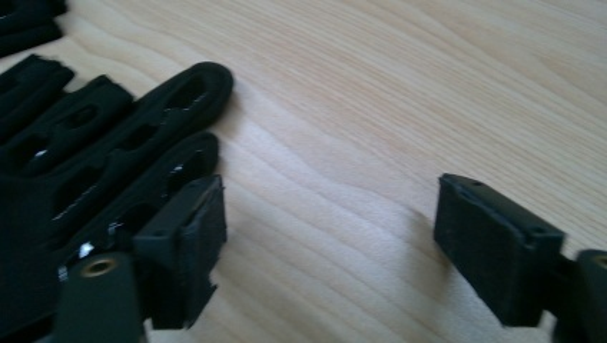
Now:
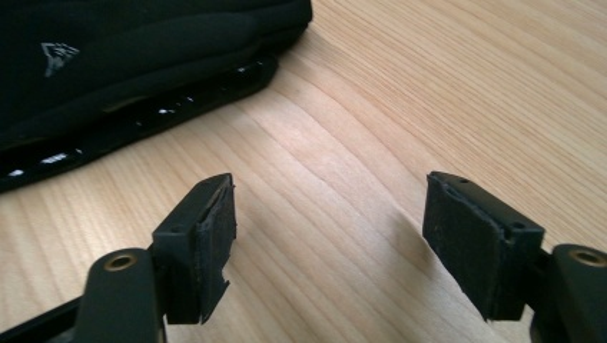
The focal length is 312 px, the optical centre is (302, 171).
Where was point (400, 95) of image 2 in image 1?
[234, 46]
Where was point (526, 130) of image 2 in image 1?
[345, 58]
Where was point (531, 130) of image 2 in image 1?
[350, 57]
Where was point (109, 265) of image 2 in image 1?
on the gripper
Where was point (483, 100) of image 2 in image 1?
[309, 40]
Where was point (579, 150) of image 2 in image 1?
[389, 67]
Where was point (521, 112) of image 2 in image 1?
[343, 44]
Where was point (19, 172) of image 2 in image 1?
out of view
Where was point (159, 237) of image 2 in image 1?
on the gripper
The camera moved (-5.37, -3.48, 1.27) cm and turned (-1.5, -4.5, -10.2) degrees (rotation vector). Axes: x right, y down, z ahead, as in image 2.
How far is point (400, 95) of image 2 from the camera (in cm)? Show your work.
In image 1: (234, 46)
Lens distortion: small
With the camera's turn undone = (234, 46) rotated by (1.5, 4.5, 10.2) degrees = (282, 30)
Disparity in x = 282 − 400 = -118 px
Pixels from centre = 282 − 302 = -20 px
Depth = (focal length × move right − pixels from centre × move ahead) / disparity = (312 × (-5.37) − (-20) × 1.27) / (-118) = (-1675.44 − (-25.4)) / (-118) = -1650.04 / (-118) = 14.0 cm
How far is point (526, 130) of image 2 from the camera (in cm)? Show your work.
In image 1: (345, 58)
Lens distortion: small
With the camera's turn undone = (345, 58) rotated by (1.5, 4.5, 10.2) degrees = (391, 59)
Disparity in x = 391 − 526 = -135 px
Pixels from centre = 391 − 302 = 89 px
Depth = (focal length × move right − pixels from centre × move ahead) / disparity = (312 × (-5.37) − 89 × 1.27) / (-135) = (-1675.44 − 113.03) / (-135) = -1788.47 / (-135) = 13.2 cm
